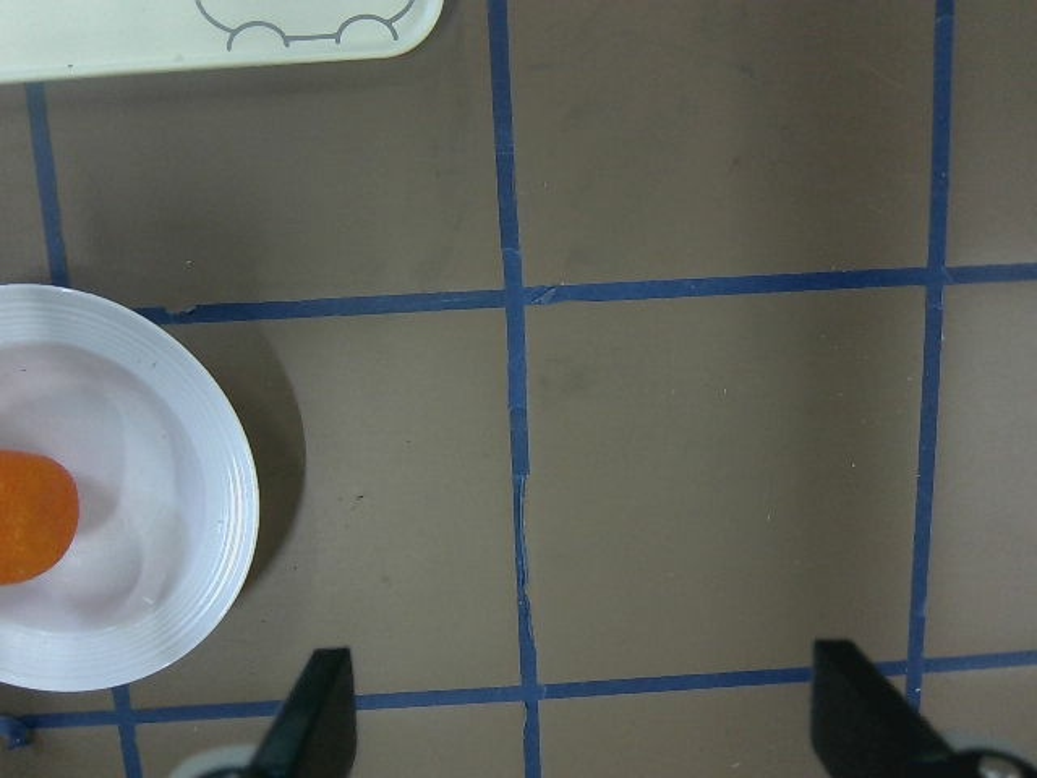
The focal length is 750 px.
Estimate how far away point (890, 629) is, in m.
0.460
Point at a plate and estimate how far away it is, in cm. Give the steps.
Pixel: (102, 396)
Opposite edges: (129, 310), (129, 681)
Size in the image = 681 - 310 = 371 px
Real size ~ 20.7 cm
Distance = focal length * real size / size in the image = 750 * 20.7 / 371 = 41.8 cm
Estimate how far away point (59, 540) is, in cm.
39.4
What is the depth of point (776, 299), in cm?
42.1
